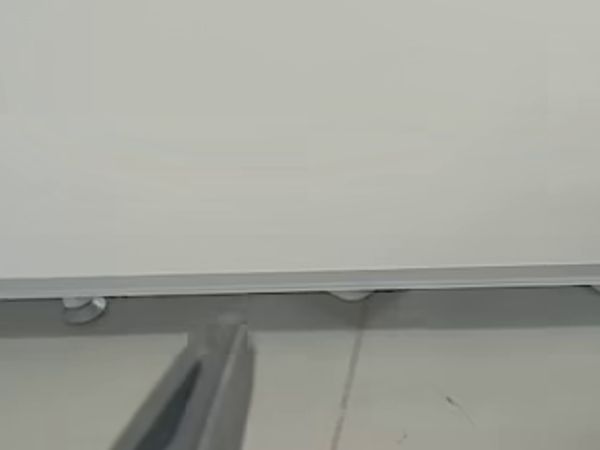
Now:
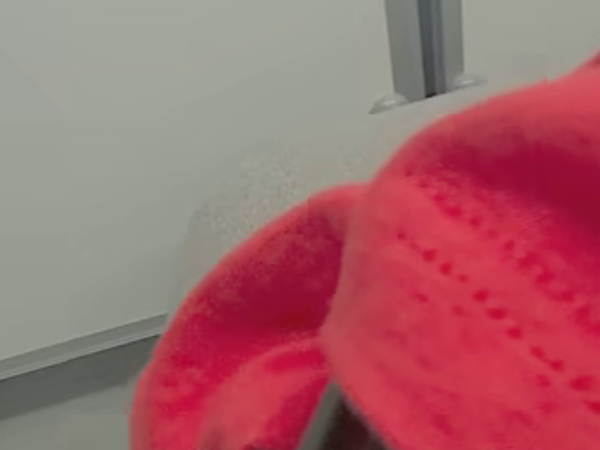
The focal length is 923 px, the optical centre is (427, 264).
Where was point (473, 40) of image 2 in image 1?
out of view
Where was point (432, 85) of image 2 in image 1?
out of view
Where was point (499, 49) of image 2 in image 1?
out of view
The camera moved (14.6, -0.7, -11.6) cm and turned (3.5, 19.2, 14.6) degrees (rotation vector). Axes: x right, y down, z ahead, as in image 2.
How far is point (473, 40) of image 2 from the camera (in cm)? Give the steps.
Same point in image 1: out of view, so can't triangulate
Depth ≈ 83.2 cm
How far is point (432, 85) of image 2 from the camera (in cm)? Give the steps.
Same point in image 1: out of view, so can't triangulate
Depth ≈ 84.0 cm
